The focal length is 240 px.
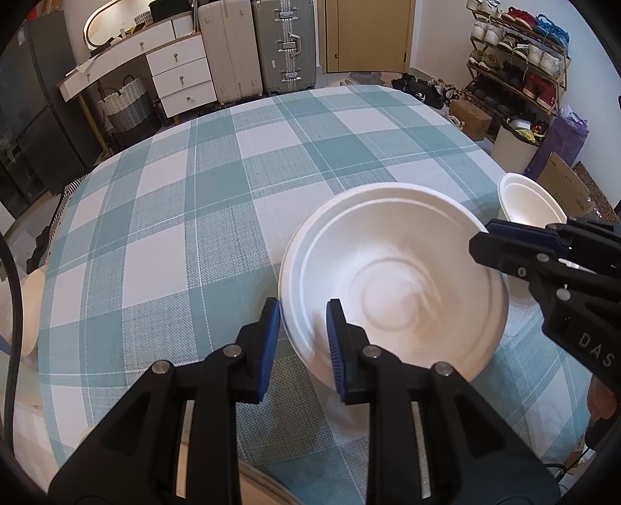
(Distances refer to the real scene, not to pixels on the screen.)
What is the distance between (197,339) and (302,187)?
0.196m

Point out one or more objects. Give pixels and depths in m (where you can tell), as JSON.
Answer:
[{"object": "single white bowl", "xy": [523, 202]}, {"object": "cream plate", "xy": [30, 310]}, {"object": "teal checked tablecloth", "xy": [202, 202], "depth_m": 0.266}, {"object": "shoe rack", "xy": [520, 58]}]

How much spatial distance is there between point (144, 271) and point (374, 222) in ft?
0.784

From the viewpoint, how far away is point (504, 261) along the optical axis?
10.8 centimetres

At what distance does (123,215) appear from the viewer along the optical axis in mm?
266

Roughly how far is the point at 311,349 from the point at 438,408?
0.075 meters

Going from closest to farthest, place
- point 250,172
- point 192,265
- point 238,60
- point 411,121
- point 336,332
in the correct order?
point 336,332 < point 192,265 < point 250,172 < point 411,121 < point 238,60

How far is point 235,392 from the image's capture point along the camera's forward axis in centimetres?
6.3

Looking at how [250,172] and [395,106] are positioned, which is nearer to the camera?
[250,172]

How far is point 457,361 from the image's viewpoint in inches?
4.61

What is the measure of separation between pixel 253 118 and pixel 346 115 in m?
0.167

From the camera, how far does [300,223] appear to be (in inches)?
9.51

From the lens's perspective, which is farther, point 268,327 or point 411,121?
point 411,121

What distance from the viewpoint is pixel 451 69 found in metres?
1.537

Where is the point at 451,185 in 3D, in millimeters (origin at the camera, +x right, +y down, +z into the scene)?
(195, -79, 268)

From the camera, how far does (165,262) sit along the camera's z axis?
222 millimetres

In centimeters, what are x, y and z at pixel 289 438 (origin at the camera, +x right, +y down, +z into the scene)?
(-1.3, 15.1, 13.9)

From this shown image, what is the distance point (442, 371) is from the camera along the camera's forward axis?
0.202ft
